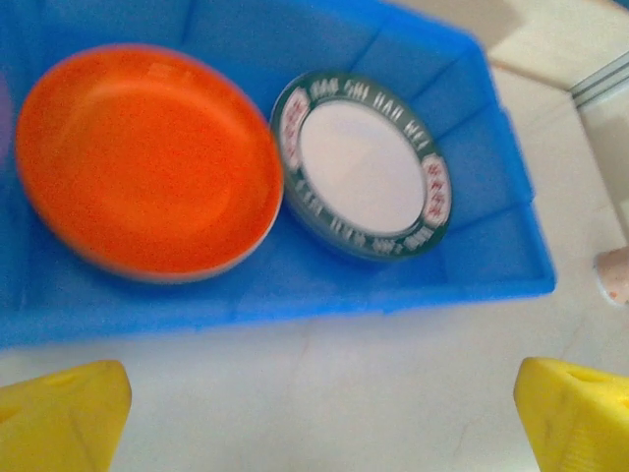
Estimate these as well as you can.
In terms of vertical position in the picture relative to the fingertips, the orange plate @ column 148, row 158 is further up.
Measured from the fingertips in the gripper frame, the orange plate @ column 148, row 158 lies 10.8 cm to the left, 1.0 cm up and 17.0 cm forward.
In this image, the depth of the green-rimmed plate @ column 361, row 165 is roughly 34.4 cm.
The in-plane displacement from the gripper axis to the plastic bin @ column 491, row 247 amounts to 14.8 cm to the right and 7.9 cm down.
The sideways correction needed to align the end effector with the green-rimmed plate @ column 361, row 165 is 3.7 cm to the right.
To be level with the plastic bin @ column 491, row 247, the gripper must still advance 22.4 cm.
